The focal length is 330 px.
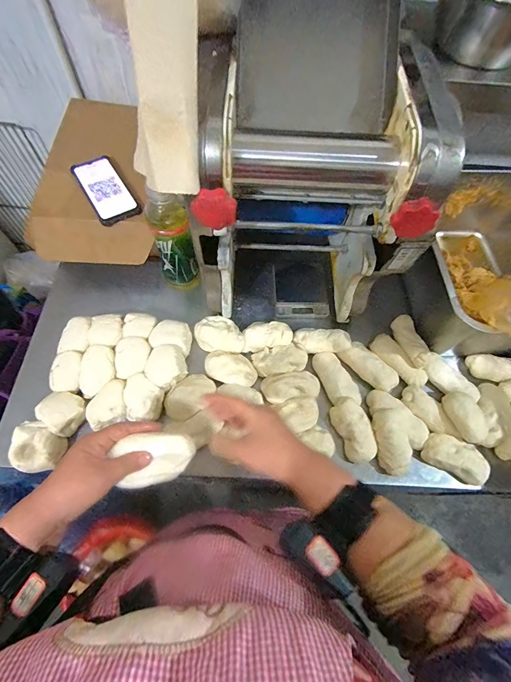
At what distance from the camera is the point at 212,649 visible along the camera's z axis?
20.2 cm

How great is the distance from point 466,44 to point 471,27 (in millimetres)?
24

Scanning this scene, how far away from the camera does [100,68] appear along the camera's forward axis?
0.746m

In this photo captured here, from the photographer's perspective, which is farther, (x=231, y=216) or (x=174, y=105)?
(x=231, y=216)

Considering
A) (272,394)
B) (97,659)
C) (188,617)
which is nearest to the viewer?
(97,659)

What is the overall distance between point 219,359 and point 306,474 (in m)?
0.273

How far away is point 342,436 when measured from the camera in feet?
1.751

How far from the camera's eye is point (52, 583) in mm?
289

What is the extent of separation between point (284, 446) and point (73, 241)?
580mm

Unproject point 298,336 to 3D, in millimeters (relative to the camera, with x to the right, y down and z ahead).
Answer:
(79, -8, 598)

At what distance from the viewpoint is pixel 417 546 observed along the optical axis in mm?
278

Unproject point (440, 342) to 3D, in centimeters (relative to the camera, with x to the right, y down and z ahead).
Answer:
(33.1, 0.3, 58.7)

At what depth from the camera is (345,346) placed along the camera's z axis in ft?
1.892

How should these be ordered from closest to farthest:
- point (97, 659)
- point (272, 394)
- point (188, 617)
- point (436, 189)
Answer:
point (97, 659) → point (188, 617) → point (436, 189) → point (272, 394)

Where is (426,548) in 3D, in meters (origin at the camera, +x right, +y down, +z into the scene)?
(0.144, 0.175, 0.276)

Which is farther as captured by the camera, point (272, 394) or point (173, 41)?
point (272, 394)

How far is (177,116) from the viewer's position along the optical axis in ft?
0.958

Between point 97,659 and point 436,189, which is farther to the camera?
point 436,189

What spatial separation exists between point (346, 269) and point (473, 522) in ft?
4.076

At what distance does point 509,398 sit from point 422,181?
42.7 cm

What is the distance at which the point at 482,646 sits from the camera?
23.0 centimetres

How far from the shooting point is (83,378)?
0.531 metres

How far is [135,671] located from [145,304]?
57.2cm
